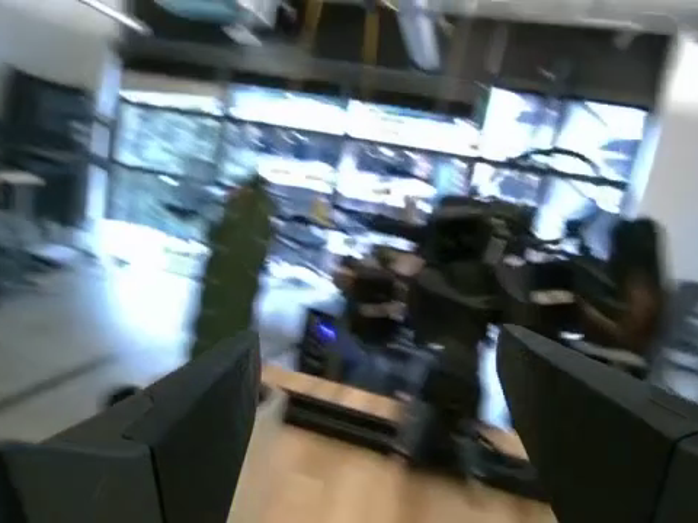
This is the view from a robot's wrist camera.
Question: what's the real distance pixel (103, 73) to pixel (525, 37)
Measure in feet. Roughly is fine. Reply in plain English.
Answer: The actual distance between pixel (103, 73) and pixel (525, 37) is close to 14 ft.

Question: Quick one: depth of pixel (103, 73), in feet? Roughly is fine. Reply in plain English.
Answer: The z-distance from the camera to pixel (103, 73) is 16 ft.

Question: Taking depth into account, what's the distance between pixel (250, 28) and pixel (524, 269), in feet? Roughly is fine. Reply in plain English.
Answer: A string stretched from pixel (250, 28) to pixel (524, 269) would measure 16 ft.

